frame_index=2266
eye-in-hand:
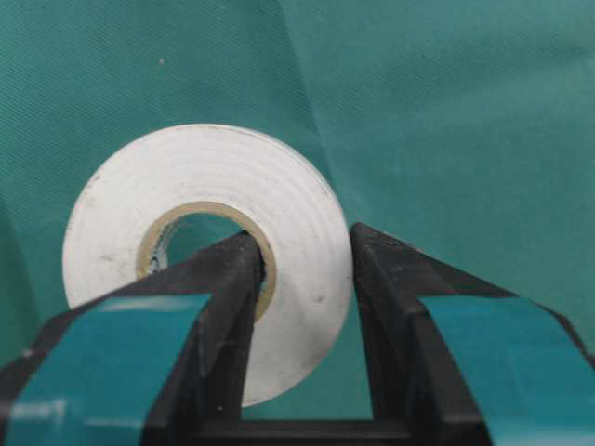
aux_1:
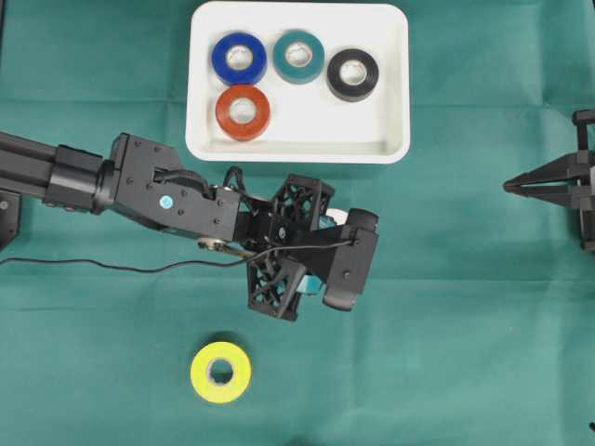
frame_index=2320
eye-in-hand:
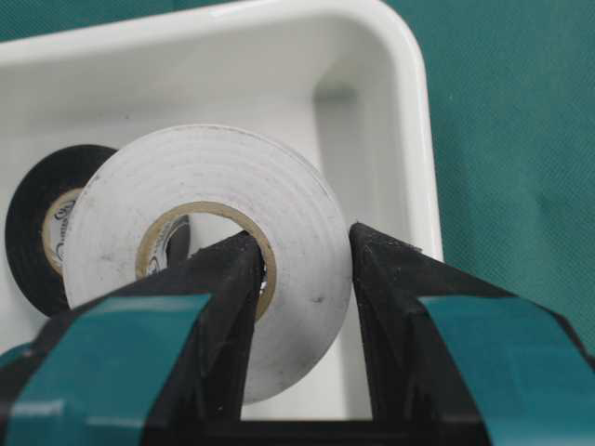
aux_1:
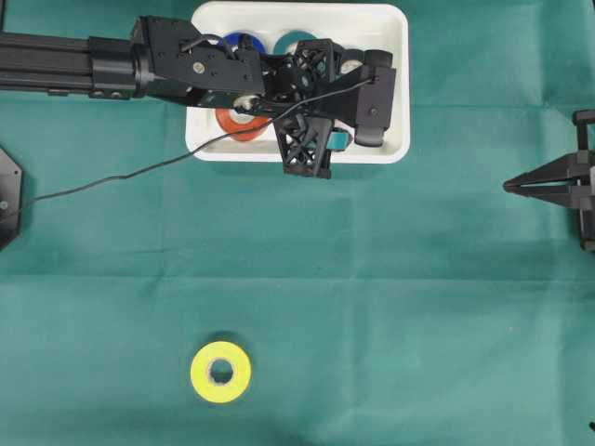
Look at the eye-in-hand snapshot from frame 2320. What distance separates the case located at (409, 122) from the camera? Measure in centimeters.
18.4 centimetres
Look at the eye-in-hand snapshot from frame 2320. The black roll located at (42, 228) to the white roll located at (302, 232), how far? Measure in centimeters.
12.6 centimetres
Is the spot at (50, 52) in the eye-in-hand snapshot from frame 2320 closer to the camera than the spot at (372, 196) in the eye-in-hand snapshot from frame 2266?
yes
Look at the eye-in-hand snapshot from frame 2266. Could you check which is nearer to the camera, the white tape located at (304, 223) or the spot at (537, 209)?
the white tape located at (304, 223)
